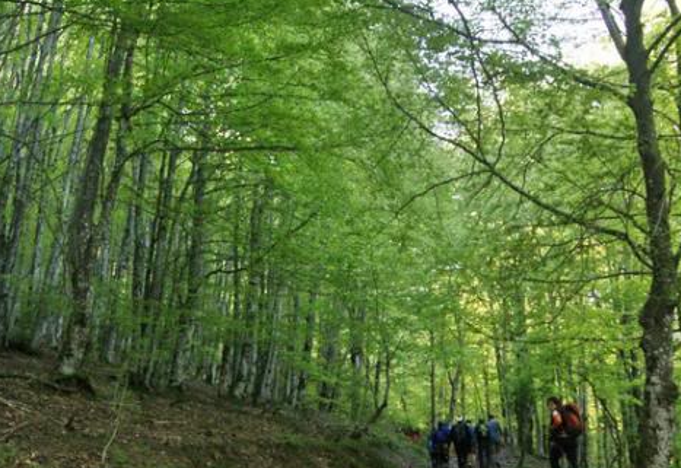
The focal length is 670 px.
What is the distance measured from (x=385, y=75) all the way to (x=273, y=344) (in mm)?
9425

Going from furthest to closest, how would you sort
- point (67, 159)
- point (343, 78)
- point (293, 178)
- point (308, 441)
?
point (67, 159) > point (308, 441) > point (293, 178) > point (343, 78)

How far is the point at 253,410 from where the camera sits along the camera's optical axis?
16.0 metres

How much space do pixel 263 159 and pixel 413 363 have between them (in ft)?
54.8

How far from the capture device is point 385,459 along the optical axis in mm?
16761

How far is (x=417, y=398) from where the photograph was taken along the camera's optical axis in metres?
37.3

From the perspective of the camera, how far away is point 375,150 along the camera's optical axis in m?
9.04

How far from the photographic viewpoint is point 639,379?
14.0 metres

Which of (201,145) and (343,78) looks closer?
(343,78)

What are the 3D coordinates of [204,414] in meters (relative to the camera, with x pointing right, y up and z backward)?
(-2.61, -3.52, -13.03)

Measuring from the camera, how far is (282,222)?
1610 centimetres

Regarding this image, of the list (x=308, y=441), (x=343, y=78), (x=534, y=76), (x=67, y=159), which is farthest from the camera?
(x=67, y=159)

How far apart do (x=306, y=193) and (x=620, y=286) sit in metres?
6.95

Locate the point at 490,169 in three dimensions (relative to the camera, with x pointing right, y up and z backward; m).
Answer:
(1.74, 0.74, -7.66)

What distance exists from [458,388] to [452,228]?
23555 millimetres

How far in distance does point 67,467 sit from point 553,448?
721 centimetres

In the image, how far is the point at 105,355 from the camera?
56.6 feet

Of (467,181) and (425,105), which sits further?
(467,181)

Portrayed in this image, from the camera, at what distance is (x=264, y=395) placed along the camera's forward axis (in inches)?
828

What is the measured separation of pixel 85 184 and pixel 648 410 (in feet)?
28.3

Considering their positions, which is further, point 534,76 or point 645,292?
point 645,292

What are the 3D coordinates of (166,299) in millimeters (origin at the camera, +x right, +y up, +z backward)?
(-3327, -1298, -13322)

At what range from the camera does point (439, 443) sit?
694 inches
